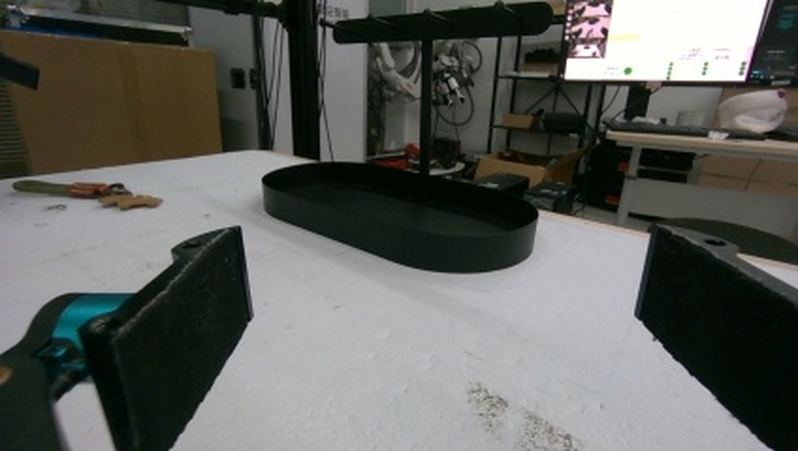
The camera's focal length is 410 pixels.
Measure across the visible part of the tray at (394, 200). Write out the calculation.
True size ≈ 25.3 cm
Edge pixels: (264, 191), (533, 243)
Size in the image = √((533 − 264)² + (243 − 191)²) = 274 px
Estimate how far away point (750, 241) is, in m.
0.912
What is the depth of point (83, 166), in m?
1.787
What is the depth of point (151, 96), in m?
1.913
